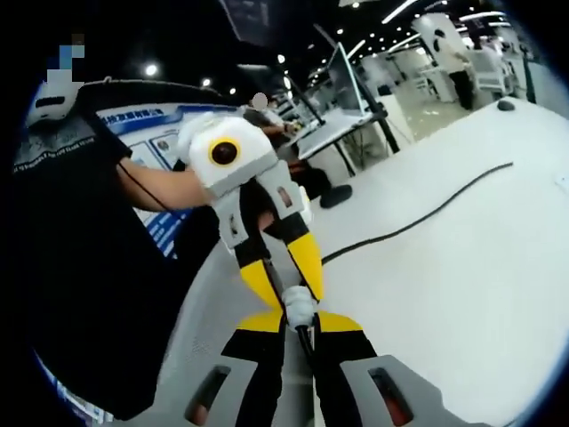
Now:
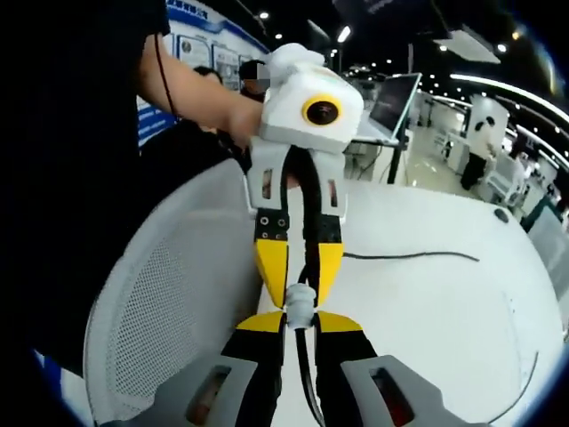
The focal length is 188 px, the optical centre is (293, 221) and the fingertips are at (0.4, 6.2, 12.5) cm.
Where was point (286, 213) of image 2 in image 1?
[258, 237]
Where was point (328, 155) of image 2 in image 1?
[267, 171]
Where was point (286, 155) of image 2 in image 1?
[239, 195]
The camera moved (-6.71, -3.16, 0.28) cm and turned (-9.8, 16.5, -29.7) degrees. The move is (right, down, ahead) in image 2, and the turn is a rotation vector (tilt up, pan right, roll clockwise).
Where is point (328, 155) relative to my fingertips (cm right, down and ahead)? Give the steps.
Match in image 1: (267, 171)
Lens distortion: small
With the camera's turn undone = (267, 171) rotated by (9.8, -16.5, 29.7) degrees = (249, 109)
Disparity in x = 249 - 328 = -79 px
Pixels from centre = 249 - 293 = -44 px
Depth = (focal length * move right - pixels from centre * move ahead) / disparity = (188 * (-6.71) - (-44) * 0.28) / (-79) = (-1261.48 - (-12.32)) / (-79) = -1249.16 / (-79) = 15.8 cm
Right of the camera: about 3.1 cm
Down from the camera: about -5.9 cm
From the fingertips = (right, down, depth) - fingertips = (3.1, -5.9, 15.8) - (0.4, 6.2, 12.5) = (2.7, -12.1, 3.3) cm
If I closed now, would that point be between the fingertips? no
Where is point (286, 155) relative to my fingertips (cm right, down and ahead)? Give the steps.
Match in image 1: (239, 195)
Lens distortion: small
With the camera's turn undone = (239, 195) rotated by (9.8, -16.5, 29.7) degrees = (205, 113)
Disparity in x = 205 - 286 = -81 px
Pixels from centre = 205 - 293 = -88 px
Depth = (focal length * move right - pixels from centre * move ahead) / disparity = (188 * (-6.71) - (-88) * 0.28) / (-81) = (-1261.48 - (-24.64)) / (-81) = -1236.84 / (-81) = 15.3 cm
Right of the camera: about -0.6 cm
Down from the camera: about -5.6 cm
From the fingertips = (right, down, depth) - fingertips = (-0.6, -5.6, 15.3) - (0.4, 6.2, 12.5) = (-1.0, -11.8, 2.8) cm
If I closed now, would that point be between the fingertips? no
